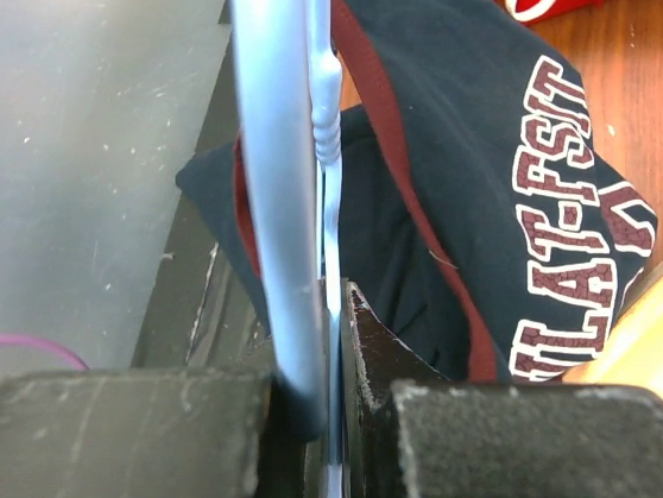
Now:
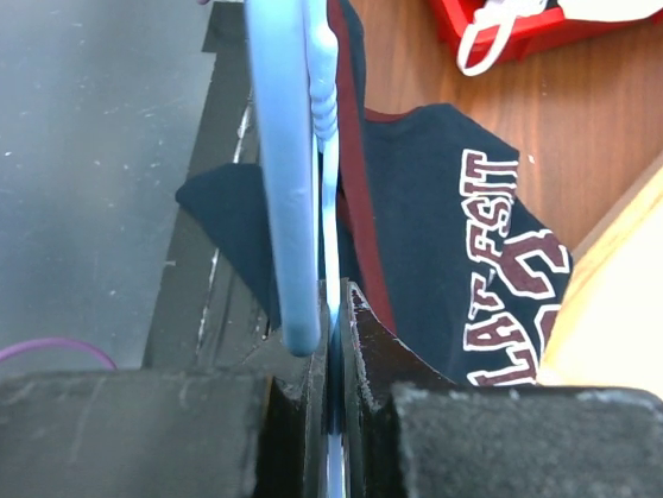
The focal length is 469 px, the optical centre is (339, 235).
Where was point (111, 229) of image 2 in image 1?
[112, 218]
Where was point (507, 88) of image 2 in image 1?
[581, 42]
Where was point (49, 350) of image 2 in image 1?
[43, 345]
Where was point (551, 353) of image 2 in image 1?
hidden
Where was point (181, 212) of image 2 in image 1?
[182, 199]
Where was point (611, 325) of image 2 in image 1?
out of view
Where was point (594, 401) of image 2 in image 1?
on the gripper
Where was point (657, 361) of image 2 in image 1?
out of view
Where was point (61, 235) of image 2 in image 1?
[65, 224]
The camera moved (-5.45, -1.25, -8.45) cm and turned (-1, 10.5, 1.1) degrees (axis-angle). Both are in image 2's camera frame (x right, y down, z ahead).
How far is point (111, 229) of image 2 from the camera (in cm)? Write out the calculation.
In image 1: (112, 218)
Lens distortion: small
With the camera's turn undone = (112, 218) rotated by (1, -10.5, -1.1) degrees = (-7, 213)
Parallax in x = -7 - 111 = -118 px
Pixels from centre = -7 - 339 = -346 px
Depth = (focal length × move right - pixels from centre × move ahead) / parallax = (469 × (-5.45) - (-346) × (-8.45)) / (-118) = (-2556.05 - 2923.7) / (-118) = -5479.75 / (-118) = 46.4 cm
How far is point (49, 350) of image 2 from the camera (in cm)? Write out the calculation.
In image 1: (43, 345)
Lens distortion: small
With the camera's turn undone = (43, 345) rotated by (1, -10.5, -1.1) degrees = (-90, 360)
Parallax in x = -90 - 49 = -139 px
Pixels from centre = -90 - 339 = -429 px
Depth = (focal length × move right - pixels from centre × move ahead) / parallax = (469 × (-5.45) - (-429) × (-8.45)) / (-139) = (-2556.05 - 3625.05) / (-139) = -6181.1 / (-139) = 44.5 cm
